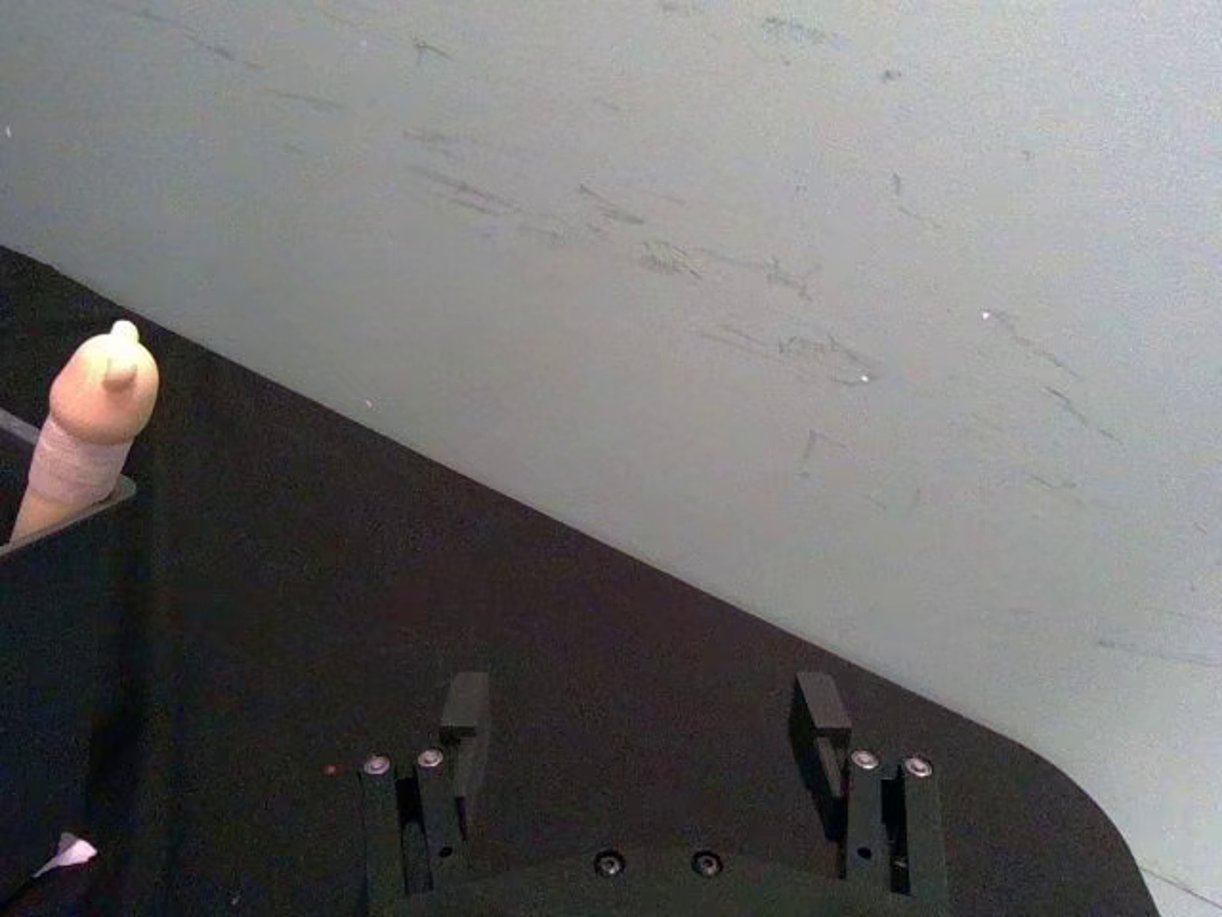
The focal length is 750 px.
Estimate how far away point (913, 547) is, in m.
0.411
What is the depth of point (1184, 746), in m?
0.408
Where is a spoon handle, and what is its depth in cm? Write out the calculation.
Position in the image: (96, 409)
Opposite edges: (36, 534), (137, 326)
Apparent size = sqrt((137 - 36)^2 + (534 - 326)^2) = 231 px
Actual size: about 4.8 cm
Depth = focal length * actual size / apparent size = 750 * 4.8 / 231 = 15.6 cm
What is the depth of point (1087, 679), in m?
0.410
